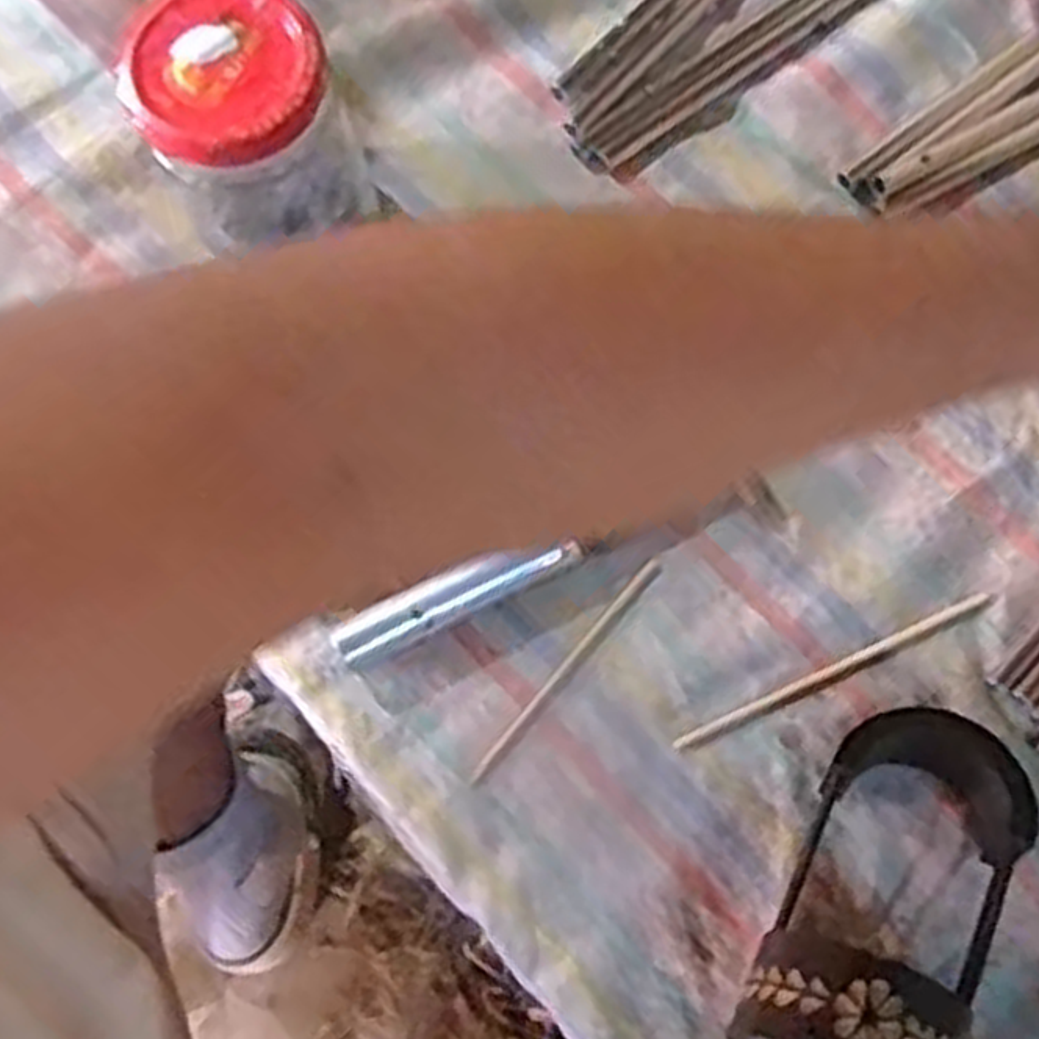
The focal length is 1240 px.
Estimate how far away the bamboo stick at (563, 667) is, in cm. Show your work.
Edges: (658, 561), (470, 785)
Physical size ~ 10.5 cm
Size in pixels = sqrt((658 - 470)**2 + (785 - 561)**2) = 292 px
Distance from the camera = focal length * physical size / size in pixels = 1240 * 10.5 / 292 = 44.6 cm
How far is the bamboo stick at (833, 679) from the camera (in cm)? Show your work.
Edges: (675, 750), (995, 596)
Physical size ~ 12.6 cm
Size in pixels = sqrt((995 - 675)**2 + (750 - 596)**2) = 355 px
Distance from the camera = focal length * physical size / size in pixels = 1240 * 12.6 / 355 = 44.0 cm
